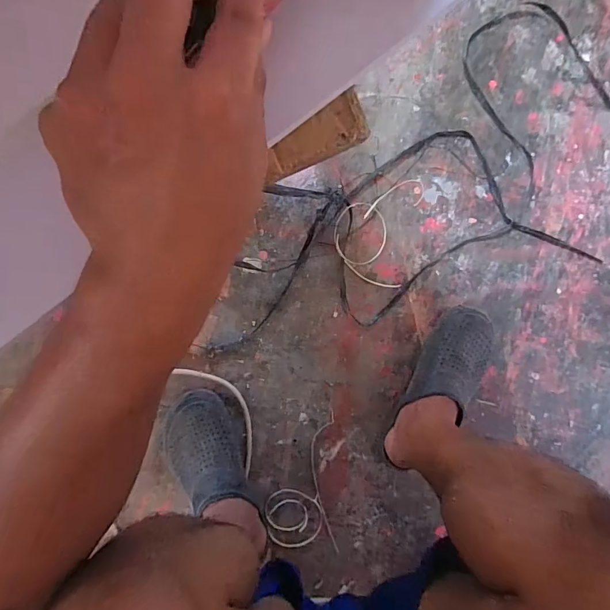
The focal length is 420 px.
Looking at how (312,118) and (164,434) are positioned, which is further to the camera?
(164,434)

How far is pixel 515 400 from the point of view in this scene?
68.7 cm

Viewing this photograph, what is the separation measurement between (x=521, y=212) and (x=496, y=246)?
0.213ft

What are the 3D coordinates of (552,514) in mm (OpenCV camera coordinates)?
(173, 146, 293)

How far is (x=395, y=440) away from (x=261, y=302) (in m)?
0.28

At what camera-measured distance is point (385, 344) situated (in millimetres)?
658

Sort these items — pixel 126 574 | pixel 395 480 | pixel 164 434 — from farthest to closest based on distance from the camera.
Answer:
pixel 395 480 > pixel 164 434 > pixel 126 574

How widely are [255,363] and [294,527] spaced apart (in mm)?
268

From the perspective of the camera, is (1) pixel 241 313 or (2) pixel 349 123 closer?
(2) pixel 349 123

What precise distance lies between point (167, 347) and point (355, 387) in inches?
19.37

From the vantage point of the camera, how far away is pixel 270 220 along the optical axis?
2.063 ft

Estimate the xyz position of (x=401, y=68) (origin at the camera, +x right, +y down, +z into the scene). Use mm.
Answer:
(146, -355, 629)

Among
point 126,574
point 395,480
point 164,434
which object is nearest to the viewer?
point 126,574

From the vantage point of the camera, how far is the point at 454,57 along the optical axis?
2.086 ft

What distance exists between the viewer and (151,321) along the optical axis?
0.629 ft

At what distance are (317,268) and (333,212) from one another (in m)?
0.09

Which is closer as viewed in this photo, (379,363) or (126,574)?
(126,574)

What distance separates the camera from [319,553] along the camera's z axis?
0.67 metres

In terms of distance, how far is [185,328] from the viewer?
206 mm

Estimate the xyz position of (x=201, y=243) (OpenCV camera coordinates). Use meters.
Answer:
(-0.044, -0.026, 0.179)

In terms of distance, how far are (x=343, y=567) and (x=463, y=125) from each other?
2.388 feet

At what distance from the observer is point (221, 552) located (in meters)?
0.31

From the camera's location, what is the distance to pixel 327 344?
652 mm
